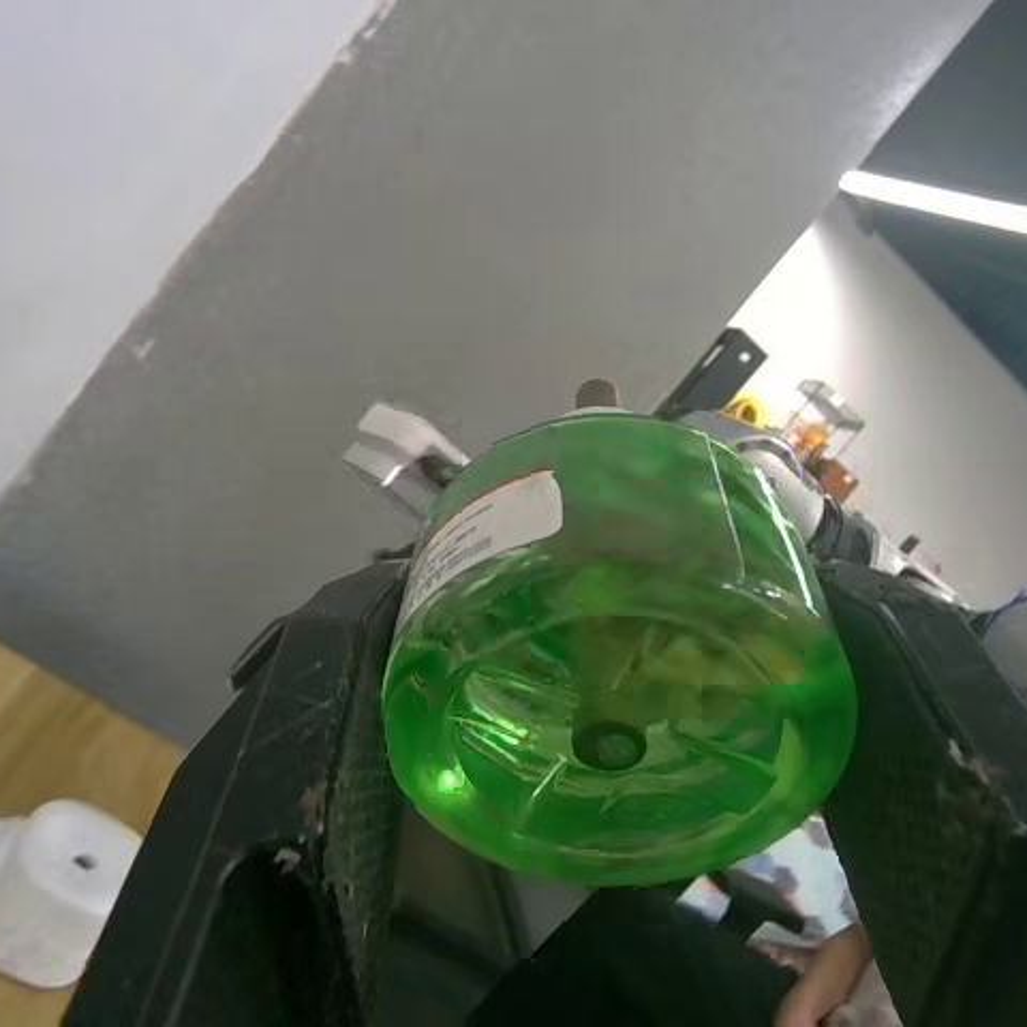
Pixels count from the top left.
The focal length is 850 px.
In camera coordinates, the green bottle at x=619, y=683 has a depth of 75 mm.
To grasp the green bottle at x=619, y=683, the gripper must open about 41 mm.
